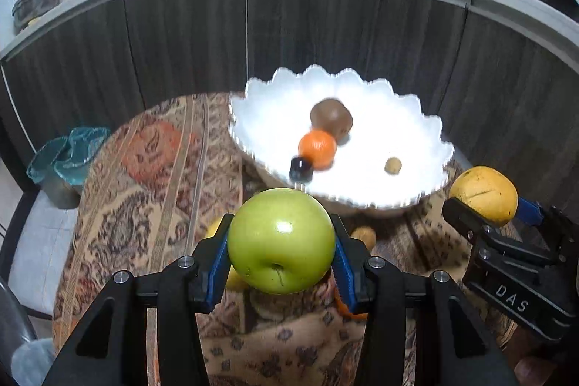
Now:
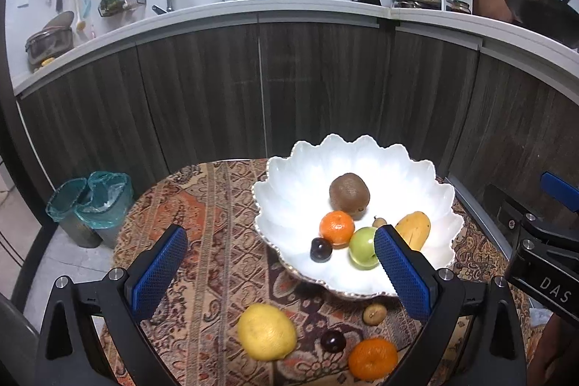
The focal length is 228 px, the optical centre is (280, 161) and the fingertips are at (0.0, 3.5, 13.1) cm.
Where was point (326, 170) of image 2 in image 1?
[307, 95]
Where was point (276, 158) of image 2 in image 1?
[256, 80]
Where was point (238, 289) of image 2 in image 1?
[208, 210]
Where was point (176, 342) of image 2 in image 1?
[136, 271]
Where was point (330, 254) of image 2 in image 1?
[311, 173]
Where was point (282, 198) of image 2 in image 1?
[260, 117]
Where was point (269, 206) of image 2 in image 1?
[246, 123]
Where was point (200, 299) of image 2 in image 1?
[166, 220]
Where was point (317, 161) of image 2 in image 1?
[298, 86]
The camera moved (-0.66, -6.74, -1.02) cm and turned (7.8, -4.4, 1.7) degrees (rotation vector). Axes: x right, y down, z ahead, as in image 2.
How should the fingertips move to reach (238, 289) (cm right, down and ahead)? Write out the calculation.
Match in image 1: (208, 210)
Lens distortion: too large to triangulate
Depth: about 23.4 cm
Right of the camera: about -5.0 cm
Down from the camera: about 15.1 cm
Offset = (right, down, depth) - fingertips = (-5.0, 15.1, 23.4) - (0.0, 3.5, 13.1) = (-5.0, 11.6, 10.3) cm
Between the fingers? no
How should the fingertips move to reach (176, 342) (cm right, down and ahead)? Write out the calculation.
Match in image 1: (136, 271)
Lens distortion: too large to triangulate
Depth: about 16.8 cm
Right of the camera: about -11.3 cm
Down from the camera: about 19.6 cm
Offset = (right, down, depth) - fingertips = (-11.3, 19.6, 16.8) - (0.0, 3.5, 13.1) = (-11.3, 16.1, 3.7) cm
Between the fingers? no
